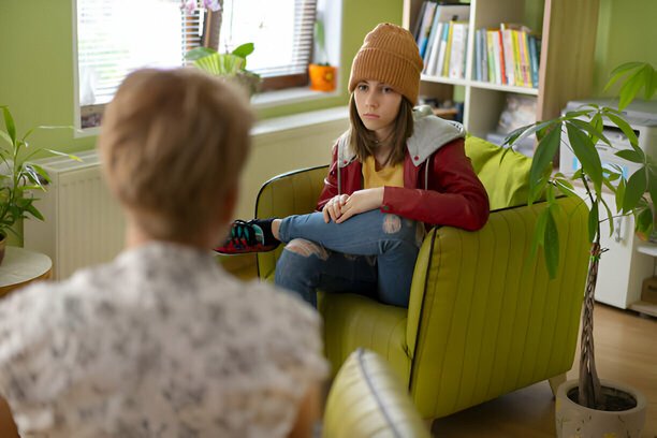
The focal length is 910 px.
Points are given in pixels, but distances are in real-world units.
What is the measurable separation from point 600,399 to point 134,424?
177cm

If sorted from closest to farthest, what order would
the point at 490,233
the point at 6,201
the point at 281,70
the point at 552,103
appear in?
the point at 490,233 → the point at 6,201 → the point at 552,103 → the point at 281,70

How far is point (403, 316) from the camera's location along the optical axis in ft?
7.98

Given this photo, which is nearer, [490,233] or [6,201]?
[490,233]

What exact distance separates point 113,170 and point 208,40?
3275 mm

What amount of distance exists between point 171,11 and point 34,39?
83 cm

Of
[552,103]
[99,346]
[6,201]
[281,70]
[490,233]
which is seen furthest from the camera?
[281,70]

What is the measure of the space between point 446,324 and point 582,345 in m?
0.38

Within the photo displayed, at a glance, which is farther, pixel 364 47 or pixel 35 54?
pixel 35 54

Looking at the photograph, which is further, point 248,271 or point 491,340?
point 248,271

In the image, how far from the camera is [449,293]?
231 cm

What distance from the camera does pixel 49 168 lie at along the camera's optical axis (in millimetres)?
3203

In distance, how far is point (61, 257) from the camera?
10.6 ft

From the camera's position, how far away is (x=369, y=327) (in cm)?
246

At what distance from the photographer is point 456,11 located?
165 inches

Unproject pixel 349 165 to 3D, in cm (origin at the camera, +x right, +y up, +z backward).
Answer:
(6, 15, -260)

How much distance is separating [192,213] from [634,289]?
297 cm

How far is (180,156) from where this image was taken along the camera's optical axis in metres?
0.90

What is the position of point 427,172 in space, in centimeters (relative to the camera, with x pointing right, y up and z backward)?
(27, 13, -247)

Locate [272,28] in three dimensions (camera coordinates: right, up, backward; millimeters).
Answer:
(-276, 933, -4434)

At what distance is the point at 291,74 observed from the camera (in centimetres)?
462

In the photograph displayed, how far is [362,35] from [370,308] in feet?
8.03

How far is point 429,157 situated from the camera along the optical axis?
247 centimetres
